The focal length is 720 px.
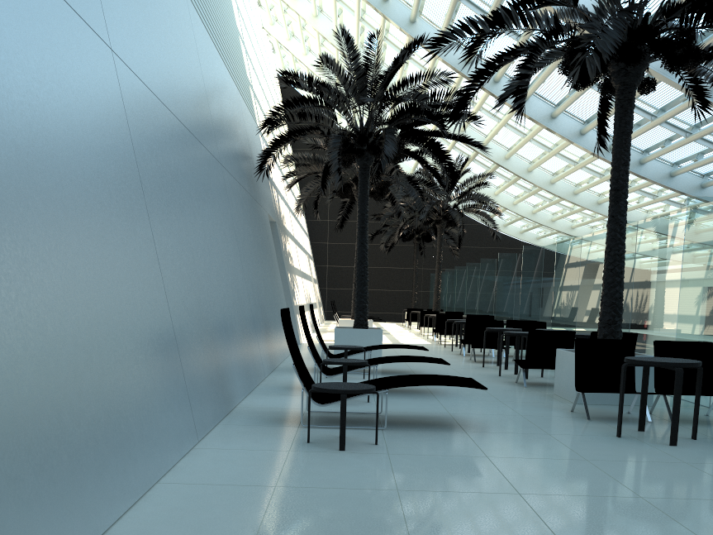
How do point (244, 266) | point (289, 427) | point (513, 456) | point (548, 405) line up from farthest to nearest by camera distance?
1. point (244, 266)
2. point (548, 405)
3. point (289, 427)
4. point (513, 456)

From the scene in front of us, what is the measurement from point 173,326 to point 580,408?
523cm

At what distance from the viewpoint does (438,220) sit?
1116 inches

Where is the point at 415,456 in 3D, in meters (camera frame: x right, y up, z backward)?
(0.48, -1.54, -5.77)

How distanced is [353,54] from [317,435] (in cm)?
971

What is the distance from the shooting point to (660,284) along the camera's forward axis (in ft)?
36.2

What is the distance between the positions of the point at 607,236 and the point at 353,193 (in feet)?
41.6

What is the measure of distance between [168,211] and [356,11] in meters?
18.8

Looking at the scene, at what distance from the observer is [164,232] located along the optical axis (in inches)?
257

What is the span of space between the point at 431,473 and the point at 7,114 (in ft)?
11.6

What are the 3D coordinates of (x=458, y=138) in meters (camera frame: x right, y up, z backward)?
(2.07, 2.59, -15.45)

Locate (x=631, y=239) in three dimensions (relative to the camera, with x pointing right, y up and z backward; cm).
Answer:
(450, 43, -1212)

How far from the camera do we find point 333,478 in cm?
494

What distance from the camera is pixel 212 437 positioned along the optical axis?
6292 millimetres

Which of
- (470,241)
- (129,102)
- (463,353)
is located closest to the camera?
(129,102)

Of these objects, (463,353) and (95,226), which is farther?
(463,353)

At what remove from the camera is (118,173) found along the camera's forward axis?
5.50m

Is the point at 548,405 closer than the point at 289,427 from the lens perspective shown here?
No

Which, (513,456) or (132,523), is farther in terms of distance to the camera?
(513,456)

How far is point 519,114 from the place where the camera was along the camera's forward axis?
887 cm

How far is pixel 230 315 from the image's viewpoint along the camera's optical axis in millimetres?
9030

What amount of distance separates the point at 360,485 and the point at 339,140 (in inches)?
412

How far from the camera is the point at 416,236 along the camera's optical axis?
36.8 m
